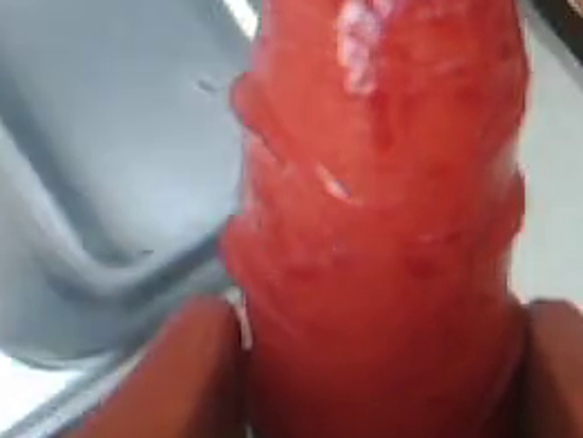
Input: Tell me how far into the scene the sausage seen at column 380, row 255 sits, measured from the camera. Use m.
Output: 0.085 m
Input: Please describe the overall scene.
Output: A glossy, red, roughly cylindrical object with raised ridges fills the centre of the view, with the blurred reddish tips of a gripper on either side of its lower part. To the left is a grey, metallic-looking tray with rounded corners, and a pale surface is visible on the right.
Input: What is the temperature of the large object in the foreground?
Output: The temperature of the object cannot be determined from the photo.
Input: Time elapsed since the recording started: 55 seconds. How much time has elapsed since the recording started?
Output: 55 seconds have elapsed since the recording started.
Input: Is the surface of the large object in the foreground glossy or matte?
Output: It is glossy.
